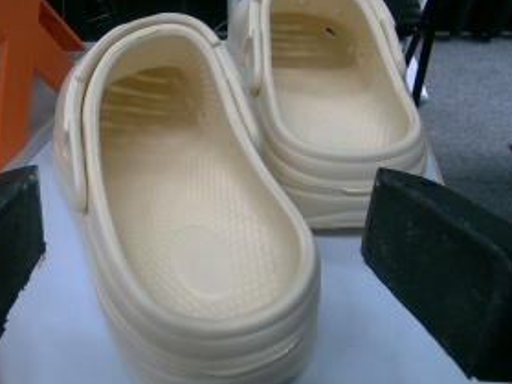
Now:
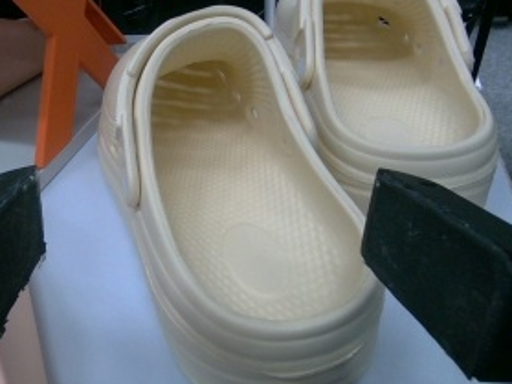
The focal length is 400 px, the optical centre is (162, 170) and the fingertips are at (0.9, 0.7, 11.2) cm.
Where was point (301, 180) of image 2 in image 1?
[247, 183]
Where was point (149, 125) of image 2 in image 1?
[97, 130]
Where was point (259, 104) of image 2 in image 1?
[209, 109]
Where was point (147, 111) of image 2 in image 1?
[96, 115]
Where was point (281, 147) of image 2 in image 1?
[229, 151]
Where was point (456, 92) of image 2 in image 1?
[391, 99]
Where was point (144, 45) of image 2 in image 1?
[92, 50]
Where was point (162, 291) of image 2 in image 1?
[107, 295]
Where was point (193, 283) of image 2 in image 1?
[137, 287]
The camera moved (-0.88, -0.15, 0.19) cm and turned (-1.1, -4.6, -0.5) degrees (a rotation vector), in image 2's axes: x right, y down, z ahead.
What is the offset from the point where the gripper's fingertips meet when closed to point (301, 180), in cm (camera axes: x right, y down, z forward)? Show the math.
In image 1: (247, 183)
Lens distortion: small
With the camera's turn undone = (247, 183) rotated by (1.1, 4.6, 0.5) degrees = (281, 176)
Disparity in x = 281 − 301 = -20 px
Pixels from centre = 281 − 162 = 119 px
Depth = (focal length × move right − pixels from centre × move ahead) ÷ disparity = (400 × (-0.88) − 119 × 0.19) ÷ (-20) = (-352 − 22.61) ÷ (-20) = -374.61 ÷ (-20) = 18.7 cm
Right of the camera = (x − centre x) × depth ÷ focal length = (301 − 162) × 18.7 ÷ 400 = 6.5 cm
Down from the camera = (y − centre y) × depth ÷ focal length = (180 − 170) × 18.7 ÷ 400 = 0.5 cm
From the fingertips = (right, down, depth) − fingertips = (6.5, 0.5, 18.7) − (0.9, 0.7, 11.2) = (5.6, -0.2, 7.5) cm
Would closing now pinch that exact spot? no
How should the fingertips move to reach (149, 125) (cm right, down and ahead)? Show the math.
In image 1: (97, 130)
Lens distortion: small
With the camera's turn undone = (97, 130) rotated by (1.1, 4.6, 0.5) degrees = (130, 122)
Disparity in x = 130 − 149 = -19 px
Pixels from centre = 130 − 162 = -32 px
Depth = (focal length × move right − pixels from centre × move ahead) ÷ disparity = (400 × (-0.88) − (-32) × 0.19) ÷ (-19) = (-352 − (-6.08)) ÷ (-19) = -345.92 ÷ (-19) = 18.2 cm
Right of the camera = (x − centre x) × depth ÷ focal length = (149 − 162) × 18.2 ÷ 400 = -0.6 cm
Down from the camera = (y − centre y) × depth ÷ focal length = (125 − 170) × 18.2 ÷ 400 = -2.0 cm
From the fingertips = (right, down, depth) − fingertips = (-0.6, -2.0, 18.2) − (0.9, 0.7, 11.2) = (-1.5, -2.7, 7.0) cm
Would closing now pinch that exact spot? no
